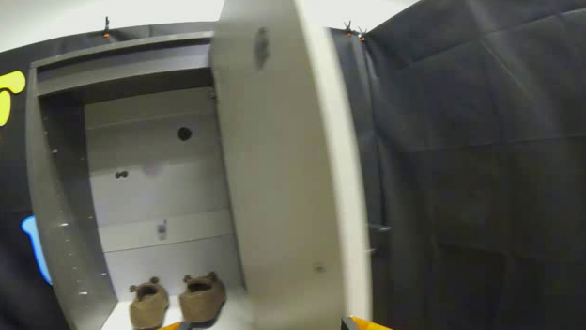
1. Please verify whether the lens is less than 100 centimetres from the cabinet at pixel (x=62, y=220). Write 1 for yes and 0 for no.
1
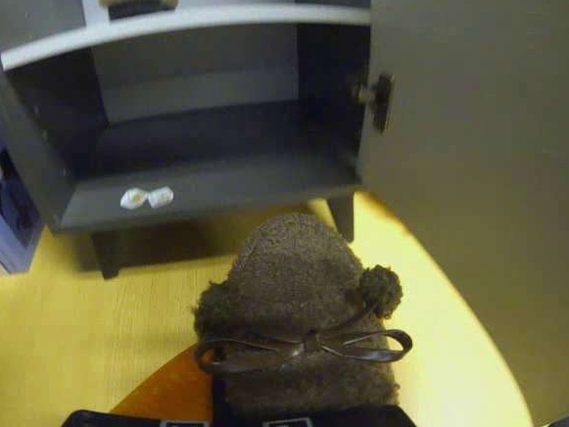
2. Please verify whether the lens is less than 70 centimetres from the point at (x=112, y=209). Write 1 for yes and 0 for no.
1
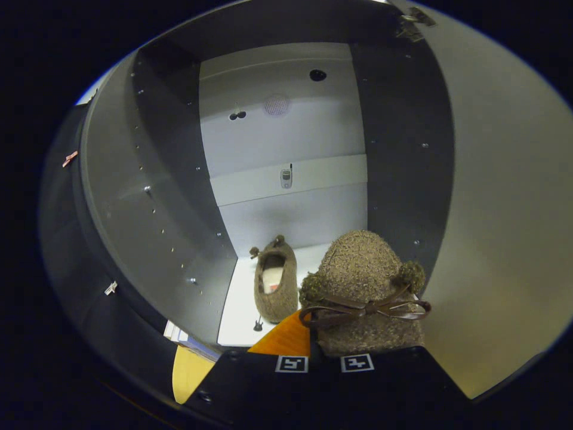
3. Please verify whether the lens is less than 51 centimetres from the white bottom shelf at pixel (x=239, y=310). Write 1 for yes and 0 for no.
1
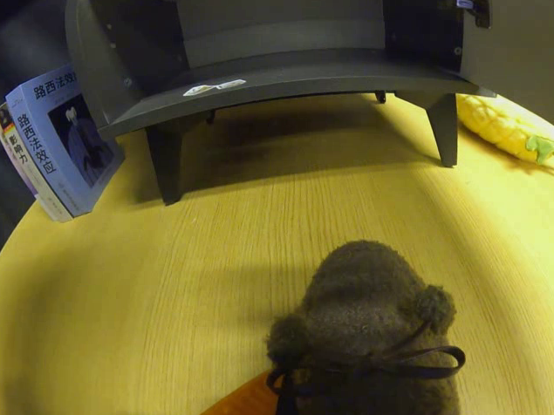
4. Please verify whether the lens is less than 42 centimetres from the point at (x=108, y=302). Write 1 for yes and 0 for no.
1
